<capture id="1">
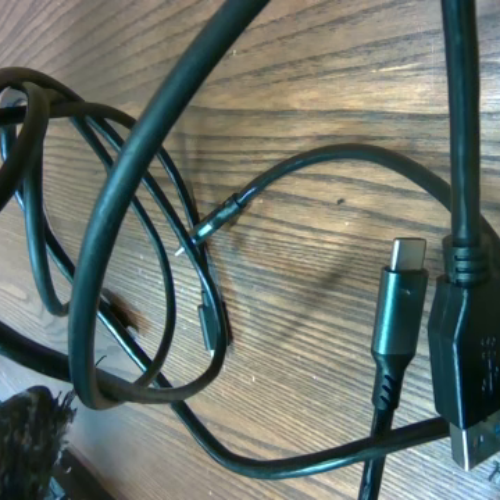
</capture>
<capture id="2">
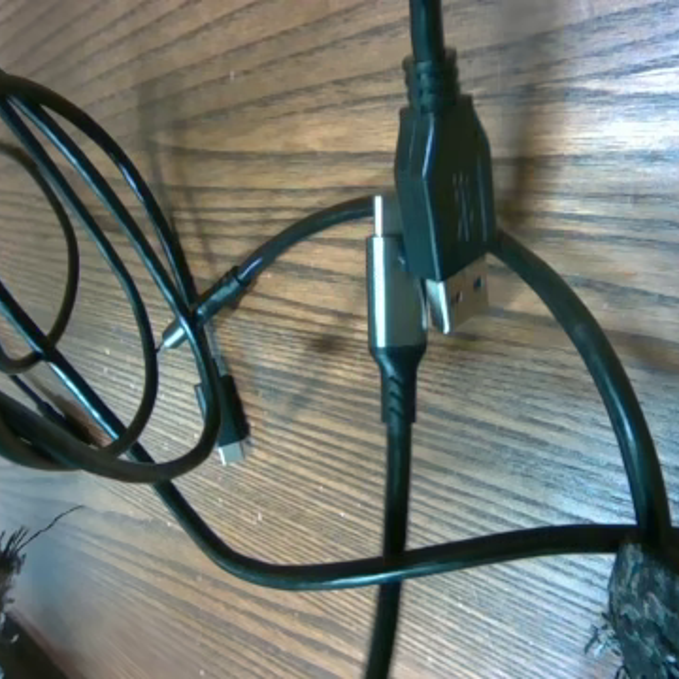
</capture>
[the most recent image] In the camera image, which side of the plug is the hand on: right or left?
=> left
